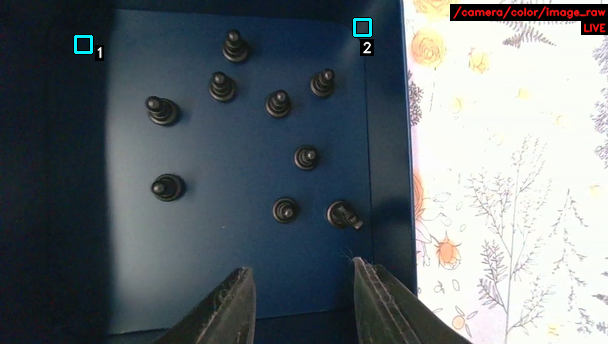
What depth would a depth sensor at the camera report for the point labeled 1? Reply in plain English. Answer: Looking through the camera, the point labeled 1 is about 17 centimeters away.
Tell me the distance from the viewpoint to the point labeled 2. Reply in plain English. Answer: Along the camera's viewing axis, the point labeled 2 is 19 centimeters out.
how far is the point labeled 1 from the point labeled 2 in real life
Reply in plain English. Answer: Measured in 3D, the distance from the point labeled 2 to the point labeled 1 is 16 centimeters.
